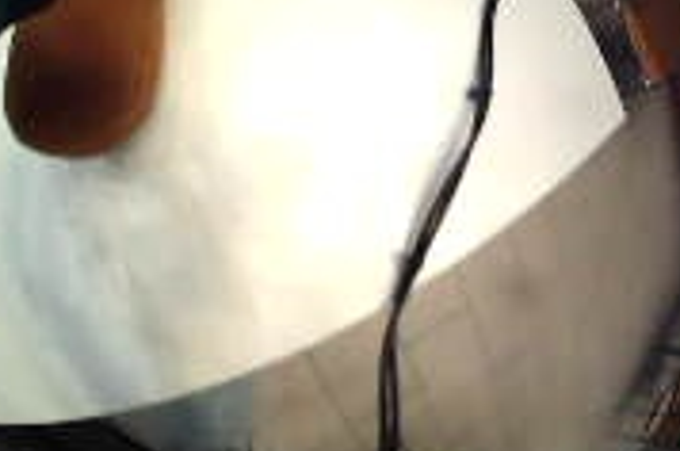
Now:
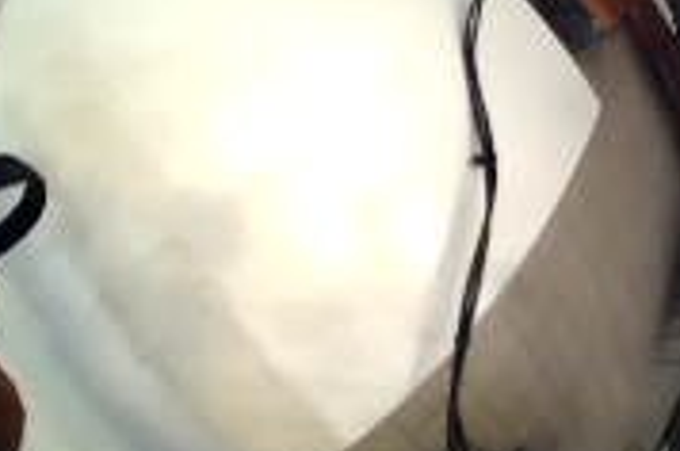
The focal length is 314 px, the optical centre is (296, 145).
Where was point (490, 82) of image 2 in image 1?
[508, 47]
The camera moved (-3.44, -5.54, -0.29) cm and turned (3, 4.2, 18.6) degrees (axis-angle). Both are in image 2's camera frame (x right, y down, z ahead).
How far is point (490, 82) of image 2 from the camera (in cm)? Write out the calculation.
In image 1: (508, 47)
Lens distortion: too large to triangulate
Estimated depth ≈ 19.9 cm
